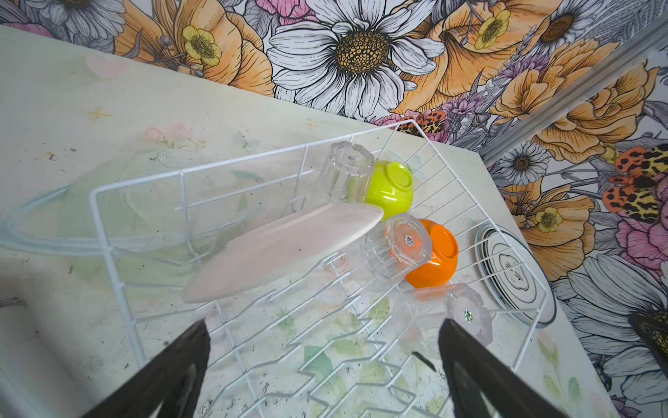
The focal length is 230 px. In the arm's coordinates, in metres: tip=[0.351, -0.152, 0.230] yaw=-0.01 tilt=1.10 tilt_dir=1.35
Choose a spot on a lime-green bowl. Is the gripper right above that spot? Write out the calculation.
Lime-green bowl: pixel (391, 190)
Going straight down, the gripper lands at: (248, 360)
Error right in the picture ≈ 0.176 m
Error up in the picture ≈ 0.213 m
Picture right, in the arm's axes = (cos(yaw), sin(yaw)) = (cos(-0.01), sin(-0.01)) = (1.000, -0.010)
Picture up, in the arm's axes = (-sin(yaw), cos(yaw)) = (0.010, 1.000)
Move = error right · picture right + error up · picture up = 0.176 · (1.000, -0.010) + 0.213 · (0.010, 1.000) = (0.178, 0.211) m
New position = tip + move = (0.351, -0.152) + (0.178, 0.211) = (0.529, 0.059) m
Length of the move = √(0.178² + 0.211²) = 0.276 m
Lined up (within 0.02 m)? 0.276 ≥ 0.02, so no
